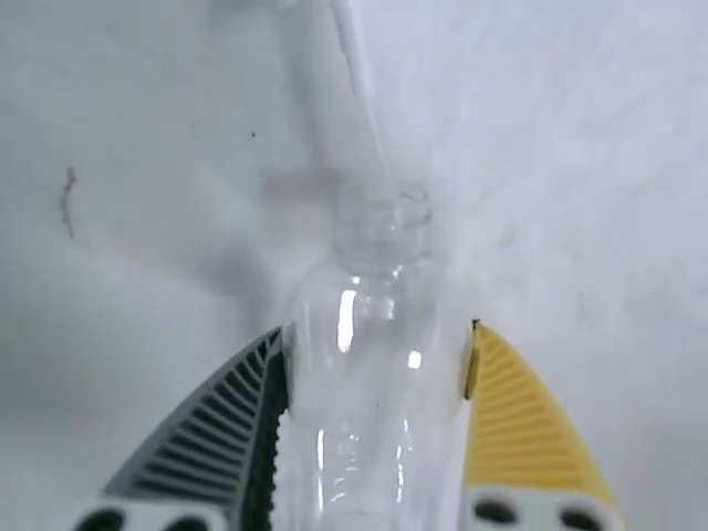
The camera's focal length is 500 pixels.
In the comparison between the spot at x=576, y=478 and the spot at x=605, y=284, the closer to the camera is the spot at x=576, y=478.
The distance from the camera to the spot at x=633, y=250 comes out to 12.9 cm.
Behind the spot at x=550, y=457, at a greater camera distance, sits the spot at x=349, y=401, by 5.2 cm.
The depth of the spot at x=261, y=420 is 9.9 cm.
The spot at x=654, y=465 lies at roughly 16.7 cm from the camera.
